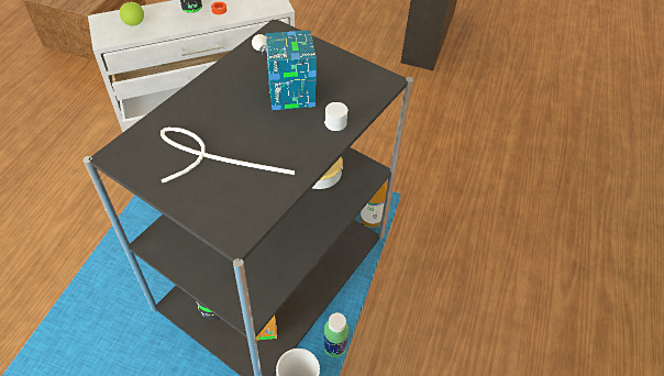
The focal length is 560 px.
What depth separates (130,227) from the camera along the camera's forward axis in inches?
47.82

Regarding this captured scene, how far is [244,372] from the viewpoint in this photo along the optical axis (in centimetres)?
102.3

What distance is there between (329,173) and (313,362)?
0.32m

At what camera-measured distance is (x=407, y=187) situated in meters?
2.15

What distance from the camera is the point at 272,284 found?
0.89m

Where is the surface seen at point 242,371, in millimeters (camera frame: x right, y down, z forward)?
(-162, 329, 1024)

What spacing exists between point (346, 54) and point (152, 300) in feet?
1.92

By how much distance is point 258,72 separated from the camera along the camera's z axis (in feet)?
2.86

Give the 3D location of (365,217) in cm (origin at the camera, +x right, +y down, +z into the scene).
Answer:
(7.1, 6.2, 121.7)

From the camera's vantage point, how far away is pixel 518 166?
7.320 ft

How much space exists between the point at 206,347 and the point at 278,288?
10.30 inches

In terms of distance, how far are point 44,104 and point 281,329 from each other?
1816 mm

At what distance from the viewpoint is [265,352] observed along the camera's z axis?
3.436 ft

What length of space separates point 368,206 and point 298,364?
354 mm

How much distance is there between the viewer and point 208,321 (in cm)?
107.9

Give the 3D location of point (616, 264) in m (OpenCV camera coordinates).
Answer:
(0.971, 0.260, 1.972)

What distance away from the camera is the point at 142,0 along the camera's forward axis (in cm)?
265.9
